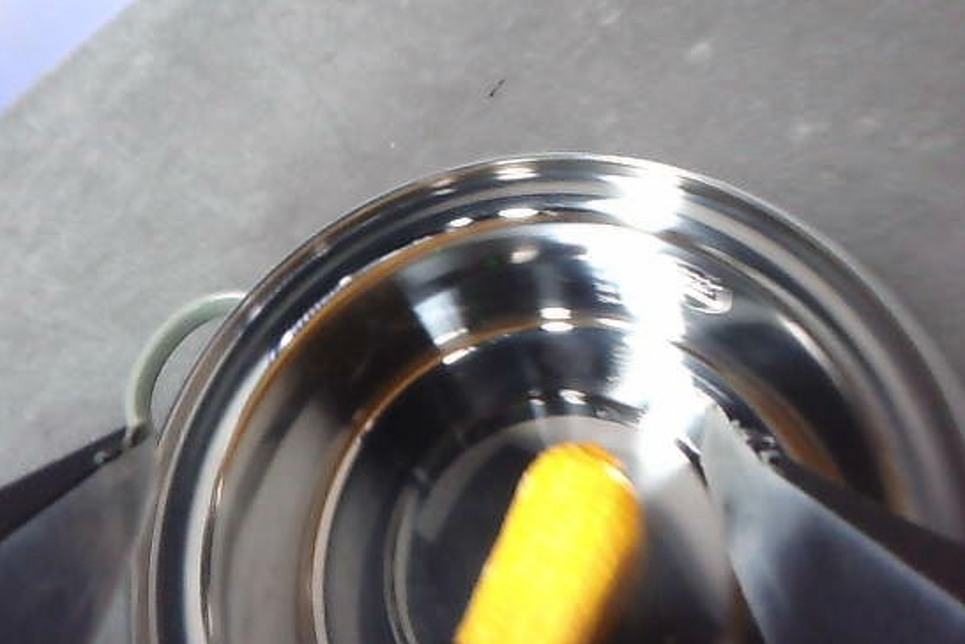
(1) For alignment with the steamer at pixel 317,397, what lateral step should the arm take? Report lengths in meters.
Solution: That's 0.04 m to the left.
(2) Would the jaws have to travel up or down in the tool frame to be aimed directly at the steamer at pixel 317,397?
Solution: Move down.
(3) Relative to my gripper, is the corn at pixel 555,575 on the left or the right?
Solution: My answer: right.
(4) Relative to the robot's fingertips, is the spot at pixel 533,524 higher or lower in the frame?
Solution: The spot at pixel 533,524 is lower in the frame.
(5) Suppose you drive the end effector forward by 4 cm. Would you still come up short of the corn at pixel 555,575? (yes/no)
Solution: yes
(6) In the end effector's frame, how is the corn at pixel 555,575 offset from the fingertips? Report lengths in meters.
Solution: You'd move 0.04 m to the right, 0.10 m down and 0.08 m forward.
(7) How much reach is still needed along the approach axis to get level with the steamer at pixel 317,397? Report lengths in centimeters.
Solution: Around 15 cm forward.
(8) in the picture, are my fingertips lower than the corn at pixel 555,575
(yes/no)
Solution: No.
